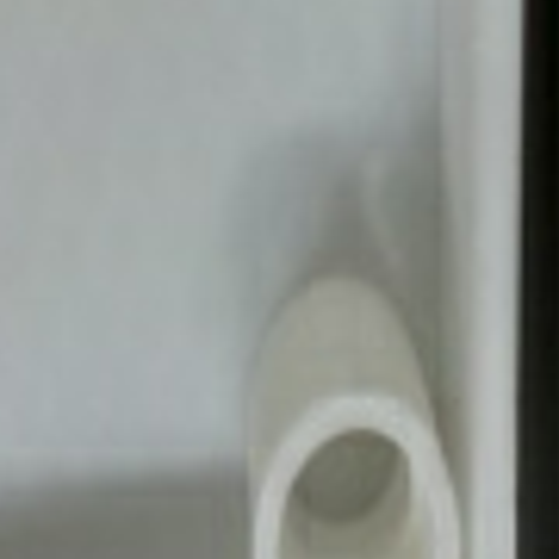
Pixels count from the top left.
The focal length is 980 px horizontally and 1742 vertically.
- the spot at pixel 152,506 depth (from camera): 7.2 inches.
- depth reading for the spot at pixel 326,375: 6.2 inches.
- 3D dist the spot at pixel 444,425 to the spot at pixel 59,381: 2.7 inches.
- camera-to-spot at pixel 108,413 distance: 7.0 inches.
- viewer distance to the spot at pixel 444,425: 6.9 inches.
- the spot at pixel 34,127 ↔ the spot at pixel 65,313 distance: 0.8 inches.
- straight-line distance the spot at pixel 152,506 to the spot at pixel 326,375: 1.7 inches.
